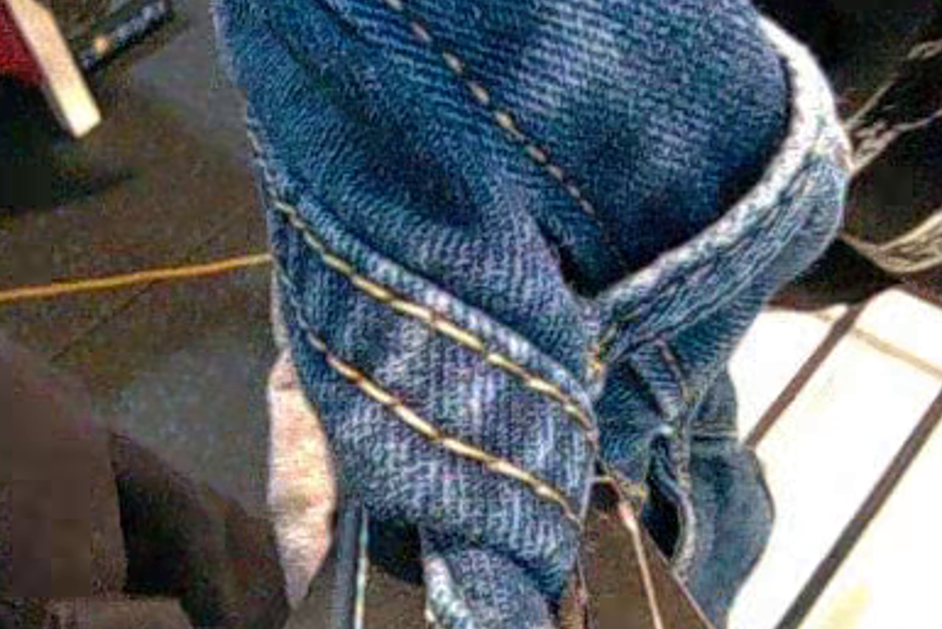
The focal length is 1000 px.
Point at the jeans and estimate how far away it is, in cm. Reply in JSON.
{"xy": [480, 312], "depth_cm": 7.7}
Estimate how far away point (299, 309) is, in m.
0.083
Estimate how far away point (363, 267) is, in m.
0.079
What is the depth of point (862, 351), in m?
1.070
